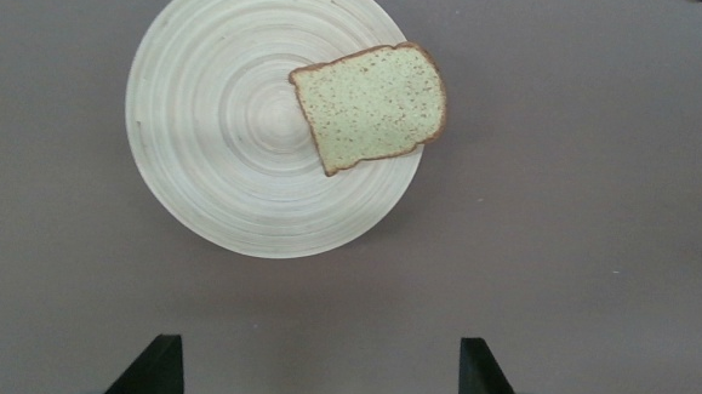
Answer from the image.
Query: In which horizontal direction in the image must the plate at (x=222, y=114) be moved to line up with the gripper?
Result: right
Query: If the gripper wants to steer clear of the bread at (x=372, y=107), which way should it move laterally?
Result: left
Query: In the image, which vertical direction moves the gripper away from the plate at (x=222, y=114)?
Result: down
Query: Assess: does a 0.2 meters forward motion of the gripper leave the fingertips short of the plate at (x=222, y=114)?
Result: yes
